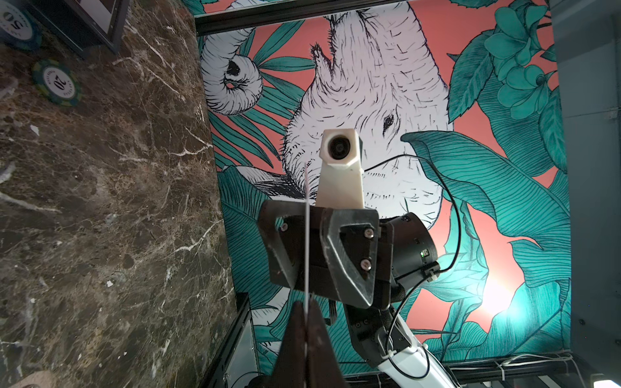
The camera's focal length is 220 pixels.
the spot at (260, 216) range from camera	12.4 cm
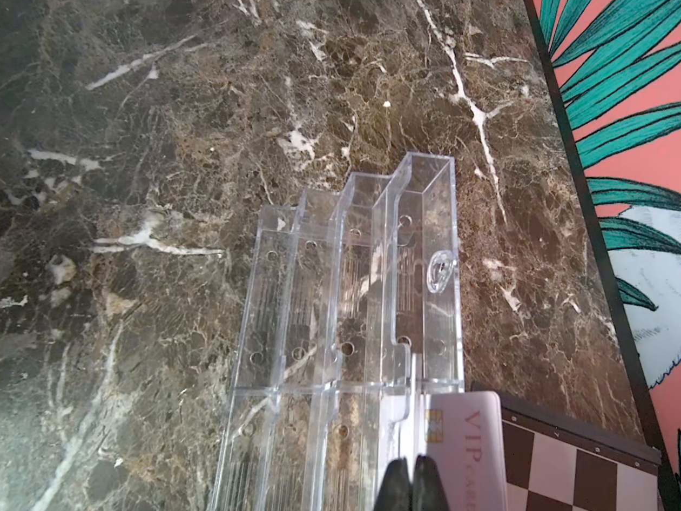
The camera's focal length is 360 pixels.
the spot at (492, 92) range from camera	32.9 cm
